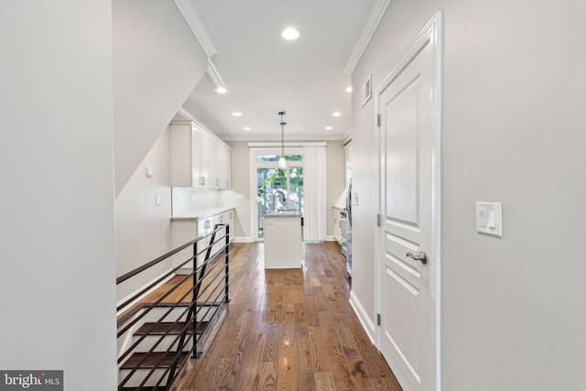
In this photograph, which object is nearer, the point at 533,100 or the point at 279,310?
the point at 533,100

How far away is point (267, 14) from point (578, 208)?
2.32 m

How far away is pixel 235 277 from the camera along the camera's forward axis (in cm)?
408

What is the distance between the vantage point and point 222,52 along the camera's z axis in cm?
277

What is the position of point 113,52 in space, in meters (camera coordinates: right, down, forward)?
(-0.90, -0.72, 1.35)

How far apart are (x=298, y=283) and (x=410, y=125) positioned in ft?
9.24

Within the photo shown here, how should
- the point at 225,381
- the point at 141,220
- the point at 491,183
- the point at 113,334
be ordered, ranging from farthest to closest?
the point at 141,220
the point at 225,381
the point at 491,183
the point at 113,334

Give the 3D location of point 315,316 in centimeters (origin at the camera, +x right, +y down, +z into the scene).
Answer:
(23, 125, 277)

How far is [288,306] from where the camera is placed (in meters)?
3.02

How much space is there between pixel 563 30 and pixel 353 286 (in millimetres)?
2765

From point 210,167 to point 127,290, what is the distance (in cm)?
270

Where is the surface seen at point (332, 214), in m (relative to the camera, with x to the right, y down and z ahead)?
(1.04, 0.50, 7.04)

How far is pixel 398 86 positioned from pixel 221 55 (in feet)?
6.43

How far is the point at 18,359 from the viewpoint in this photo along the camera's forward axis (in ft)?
1.56

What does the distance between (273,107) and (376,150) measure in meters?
2.85

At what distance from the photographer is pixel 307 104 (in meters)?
4.45

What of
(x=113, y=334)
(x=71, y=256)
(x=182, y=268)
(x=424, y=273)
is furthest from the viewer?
(x=182, y=268)

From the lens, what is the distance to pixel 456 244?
1.17 meters

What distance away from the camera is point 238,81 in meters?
3.50

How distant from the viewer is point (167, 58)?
1882mm

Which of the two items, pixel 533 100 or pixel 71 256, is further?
pixel 533 100

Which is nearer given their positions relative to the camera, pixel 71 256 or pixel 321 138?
pixel 71 256

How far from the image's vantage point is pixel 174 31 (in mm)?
1975
